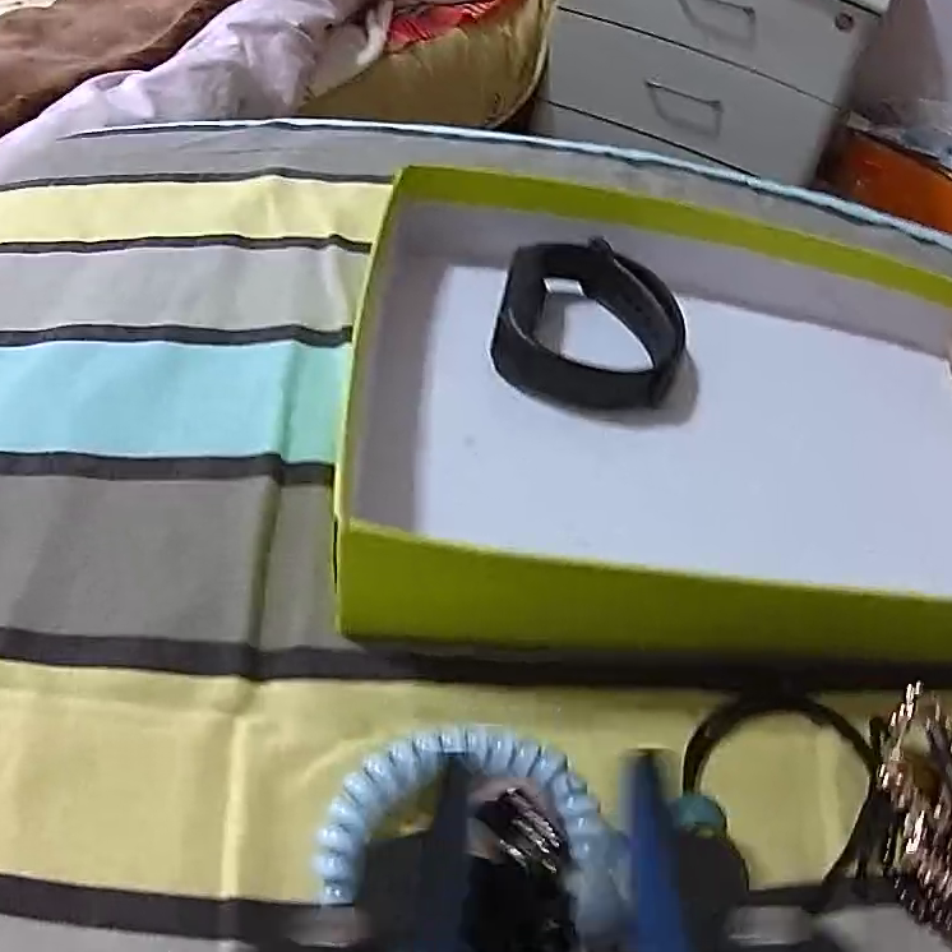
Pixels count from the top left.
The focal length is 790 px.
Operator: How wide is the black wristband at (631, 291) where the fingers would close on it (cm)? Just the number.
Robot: 5.2
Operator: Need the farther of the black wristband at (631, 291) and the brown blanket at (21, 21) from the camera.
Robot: brown blanket
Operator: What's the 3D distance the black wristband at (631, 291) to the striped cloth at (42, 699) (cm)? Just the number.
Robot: 19.5
